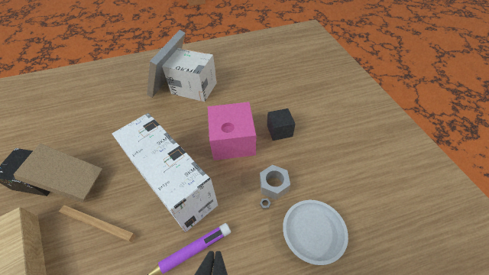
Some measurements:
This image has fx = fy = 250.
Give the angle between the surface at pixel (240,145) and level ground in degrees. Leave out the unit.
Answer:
90
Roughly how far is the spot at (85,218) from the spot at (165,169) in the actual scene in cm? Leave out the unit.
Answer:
14
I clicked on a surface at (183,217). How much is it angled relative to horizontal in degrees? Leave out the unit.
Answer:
90
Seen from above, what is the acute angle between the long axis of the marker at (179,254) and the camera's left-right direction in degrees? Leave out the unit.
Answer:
31
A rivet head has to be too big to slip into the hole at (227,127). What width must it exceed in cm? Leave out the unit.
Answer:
2
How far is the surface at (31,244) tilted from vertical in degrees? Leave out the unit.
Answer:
0
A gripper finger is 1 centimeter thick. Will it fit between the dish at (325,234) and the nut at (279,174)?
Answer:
yes
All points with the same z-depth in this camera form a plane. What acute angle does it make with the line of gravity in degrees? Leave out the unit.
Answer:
52
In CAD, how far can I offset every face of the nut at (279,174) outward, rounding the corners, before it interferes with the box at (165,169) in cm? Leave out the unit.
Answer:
6
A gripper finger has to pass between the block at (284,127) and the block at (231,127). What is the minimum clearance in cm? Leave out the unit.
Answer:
3
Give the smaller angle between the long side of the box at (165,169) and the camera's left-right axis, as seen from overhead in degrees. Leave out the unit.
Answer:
47
